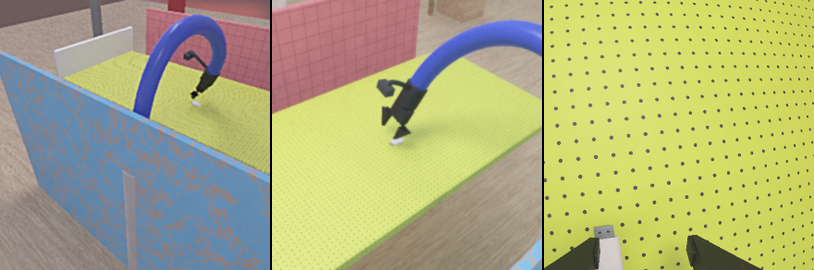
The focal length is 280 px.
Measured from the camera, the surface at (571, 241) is 18.0 cm away.
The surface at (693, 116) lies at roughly 22.4 cm from the camera.
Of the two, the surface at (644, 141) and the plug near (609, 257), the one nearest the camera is the plug near (609, 257).
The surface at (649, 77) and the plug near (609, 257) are 13.8 cm apart.
